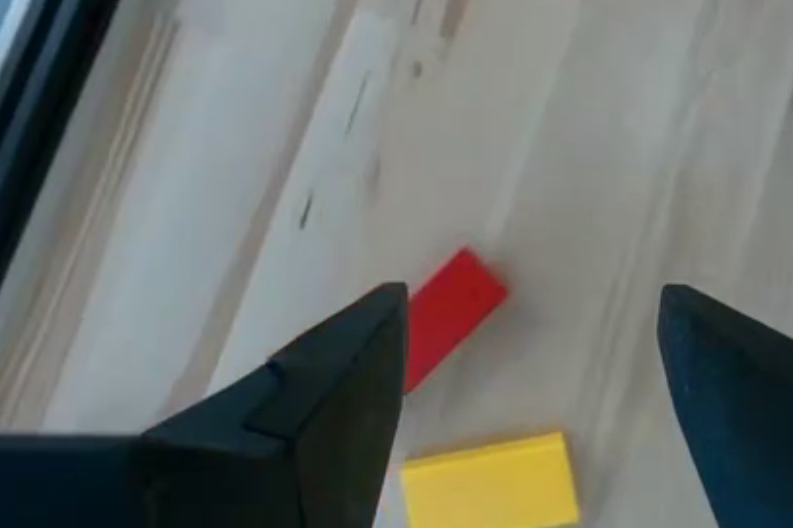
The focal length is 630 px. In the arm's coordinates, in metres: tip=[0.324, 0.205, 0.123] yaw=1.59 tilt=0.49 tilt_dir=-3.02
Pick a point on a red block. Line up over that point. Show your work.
Red block: at (464, 291)
Going straight down, the gripper lands at: (536, 305)
Error right in the image: about -0.026 m
Error up in the image: about 0.005 m
Image right, in the arm's axes = (cos(yaw), sin(yaw)) = (cos(1.59), sin(1.59)) = (-0.019, 1.000)
Image up, in the arm's axes = (-sin(yaw), cos(yaw)) = (-1.000, -0.019)
Move = error right * image right + error up * image up = -0.026 * (-0.019, 1.000) + 0.005 * (-1.000, -0.019) = (-0.005, -0.026) m
Target = tip + move = (0.324, 0.205) + (-0.005, -0.026) = (0.319, 0.179) m
Distance to move = sqrt((-0.005)^2 + (-0.026)^2) = 0.026 m
Lined up to begin with (within 0.02 m)? 0.026 >= 0.02, so no
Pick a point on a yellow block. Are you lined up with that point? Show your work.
Yellow block: at (490, 491)
Going straight down, the gripper lands at: (536, 305)
Error right in the image: about -0.017 m
Error up in the image: about -0.066 m
Image right, in the arm's axes = (cos(yaw), sin(yaw)) = (cos(1.59), sin(1.59)) = (-0.019, 1.000)
Image up, in the arm's axes = (-sin(yaw), cos(yaw)) = (-1.000, -0.019)
Move = error right * image right + error up * image up = -0.017 * (-0.019, 1.000) + (-0.066) * (-1.000, -0.019) = (0.066, -0.016) m
Target = tip + move = (0.324, 0.205) + (0.066, -0.016) = (0.390, 0.189) m
Distance to move = sqrt(0.066^2 + (-0.016)^2) = 0.068 m
Lined up (within 0.02 m)? 0.068 >= 0.02, so no
